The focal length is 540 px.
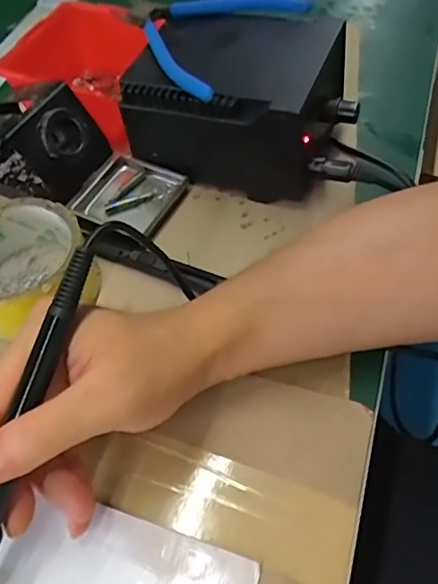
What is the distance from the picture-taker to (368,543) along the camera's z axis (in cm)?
42.9

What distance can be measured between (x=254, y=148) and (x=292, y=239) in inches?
2.75

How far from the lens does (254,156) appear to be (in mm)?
373

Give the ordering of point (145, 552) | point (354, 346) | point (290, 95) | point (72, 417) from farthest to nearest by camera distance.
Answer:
point (290, 95), point (354, 346), point (145, 552), point (72, 417)

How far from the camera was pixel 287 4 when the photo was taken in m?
0.392

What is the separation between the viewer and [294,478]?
299 millimetres

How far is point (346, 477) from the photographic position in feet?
0.975

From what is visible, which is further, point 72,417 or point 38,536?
point 38,536

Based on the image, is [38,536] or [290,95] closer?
[38,536]

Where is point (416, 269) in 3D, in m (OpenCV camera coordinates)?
(0.108, -0.013, 0.297)

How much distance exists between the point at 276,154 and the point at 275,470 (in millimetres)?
204

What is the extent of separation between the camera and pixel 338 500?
29.1 centimetres

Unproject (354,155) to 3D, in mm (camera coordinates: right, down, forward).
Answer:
(107, -108, 426)

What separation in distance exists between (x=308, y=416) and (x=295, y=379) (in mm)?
23

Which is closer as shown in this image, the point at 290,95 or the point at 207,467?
the point at 207,467

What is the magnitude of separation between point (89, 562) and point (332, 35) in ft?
1.196

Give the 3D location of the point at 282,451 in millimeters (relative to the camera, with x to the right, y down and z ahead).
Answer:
(36, 89, 307)

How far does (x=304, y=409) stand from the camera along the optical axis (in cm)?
31.9

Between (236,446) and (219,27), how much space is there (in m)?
0.300

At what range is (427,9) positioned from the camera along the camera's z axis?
1.808ft

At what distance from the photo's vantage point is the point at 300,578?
27.2cm

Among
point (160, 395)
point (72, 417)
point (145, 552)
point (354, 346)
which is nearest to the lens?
point (72, 417)

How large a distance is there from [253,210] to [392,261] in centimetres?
13.6
